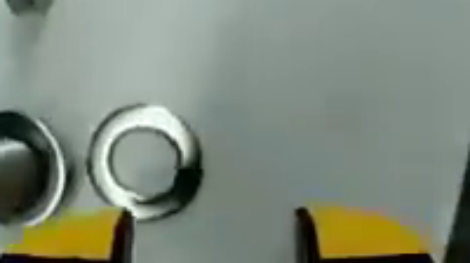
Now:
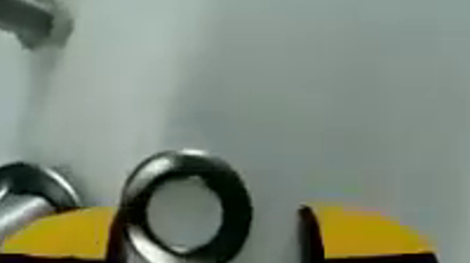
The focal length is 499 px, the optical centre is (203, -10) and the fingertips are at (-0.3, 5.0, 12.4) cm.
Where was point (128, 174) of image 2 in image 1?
[99, 122]
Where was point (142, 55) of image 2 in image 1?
[122, 28]
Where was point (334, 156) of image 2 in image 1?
[313, 148]
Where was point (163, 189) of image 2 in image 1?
[129, 138]
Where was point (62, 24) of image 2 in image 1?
out of view
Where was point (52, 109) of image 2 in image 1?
[36, 67]
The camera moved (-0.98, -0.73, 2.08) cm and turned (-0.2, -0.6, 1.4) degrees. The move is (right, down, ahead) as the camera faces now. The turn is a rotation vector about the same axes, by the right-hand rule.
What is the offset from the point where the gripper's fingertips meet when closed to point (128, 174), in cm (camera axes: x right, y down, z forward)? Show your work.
Same point in image 1: (99, 122)
Lens distortion: too large to triangulate
Depth by eye ≈ 13.5 cm
Right of the camera ≈ -2.2 cm
Down from the camera ≈ 5.3 cm
Offset = (right, down, depth) - fingertips = (-2.2, 5.3, 13.5) - (-0.3, 5.0, 12.4) = (-1.9, 0.3, 1.1) cm
Would the fingertips close on that exact spot? maybe
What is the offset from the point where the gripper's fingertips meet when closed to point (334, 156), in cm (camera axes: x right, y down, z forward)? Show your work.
Same point in image 1: (313, 148)
Lens distortion: too large to triangulate
Depth by eye ≈ 13.3 cm
Right of the camera ≈ 3.7 cm
Down from the camera ≈ 4.7 cm
Offset = (right, down, depth) - fingertips = (3.7, 4.7, 13.3) - (-0.3, 5.0, 12.4) = (4.0, -0.3, 0.9) cm
Would the fingertips close on that exact spot? maybe
